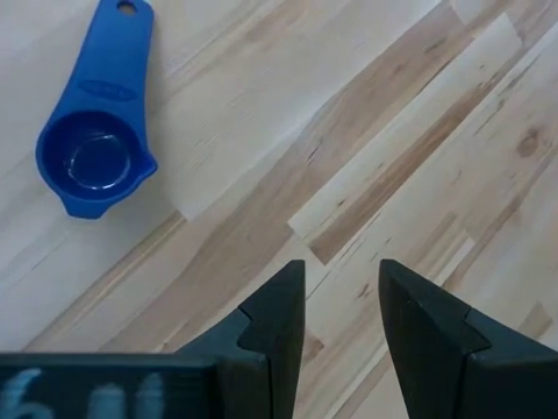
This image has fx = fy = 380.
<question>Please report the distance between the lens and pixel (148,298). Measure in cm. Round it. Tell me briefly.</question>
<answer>I'd say 24 centimetres.</answer>
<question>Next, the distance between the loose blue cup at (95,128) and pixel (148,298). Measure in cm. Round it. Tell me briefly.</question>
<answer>Around 11 centimetres, point to point.</answer>
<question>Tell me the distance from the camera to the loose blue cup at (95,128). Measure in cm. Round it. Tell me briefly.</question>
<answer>22 centimetres, roughly.</answer>
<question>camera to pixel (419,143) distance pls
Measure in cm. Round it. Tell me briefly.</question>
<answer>30 centimetres from the camera.</answer>
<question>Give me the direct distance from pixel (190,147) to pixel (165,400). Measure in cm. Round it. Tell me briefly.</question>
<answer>approx 23 centimetres</answer>
